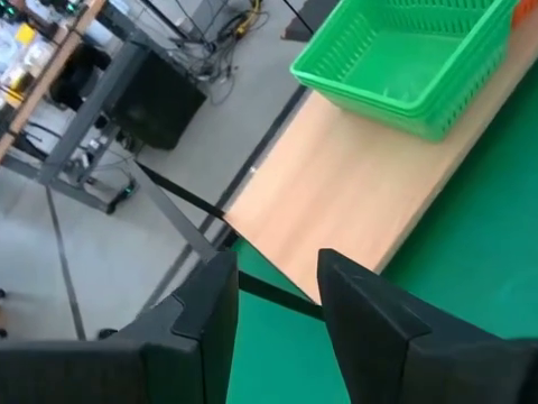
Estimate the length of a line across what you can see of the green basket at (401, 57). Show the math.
Physical size ~ 17.3 cm
Edges: (291, 70), (494, 70)
Size in pixels = 494 - 291 = 203 px
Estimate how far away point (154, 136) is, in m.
2.519
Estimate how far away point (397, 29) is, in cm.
35.8
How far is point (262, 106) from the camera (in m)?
2.130
